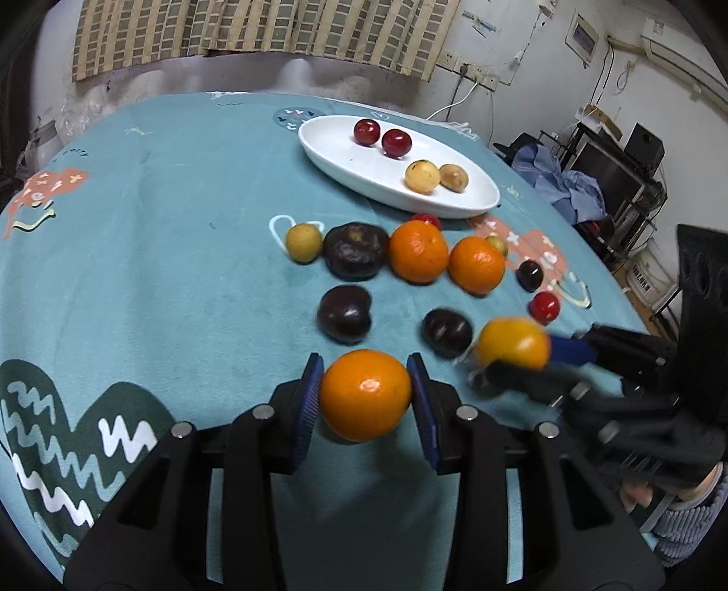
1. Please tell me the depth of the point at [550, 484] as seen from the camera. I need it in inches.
It's roughly 1.7in from the lens.
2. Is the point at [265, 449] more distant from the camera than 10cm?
no
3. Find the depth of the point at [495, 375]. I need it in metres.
I'd estimate 0.121m.
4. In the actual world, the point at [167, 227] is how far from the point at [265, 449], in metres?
Estimated: 0.180m.
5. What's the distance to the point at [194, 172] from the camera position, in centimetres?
Roughly 22.0cm.
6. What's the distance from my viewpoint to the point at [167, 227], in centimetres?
Roughly 16.6cm from the viewpoint.
